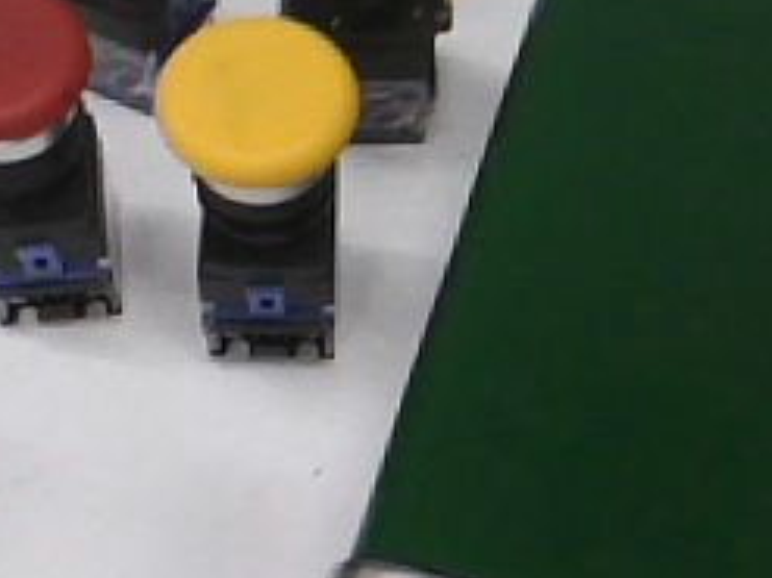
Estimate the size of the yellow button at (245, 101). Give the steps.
Actual size ≈ 3.7 cm
Edge pixels: (157, 101), (357, 101)
Size in pixels = 357 − 157 = 200 px
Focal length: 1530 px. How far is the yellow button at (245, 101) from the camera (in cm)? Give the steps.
Distance from the camera = focal length × actual size / size in pixels = 1530 × 3.7 / 200 = 28.3 cm
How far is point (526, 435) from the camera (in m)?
0.266
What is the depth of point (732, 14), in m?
0.301
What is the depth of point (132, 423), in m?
0.345
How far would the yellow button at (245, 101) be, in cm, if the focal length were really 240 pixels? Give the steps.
Distance from the camera = focal length × actual size / size in pixels = 240 × 3.7 / 200 = 4.4 cm
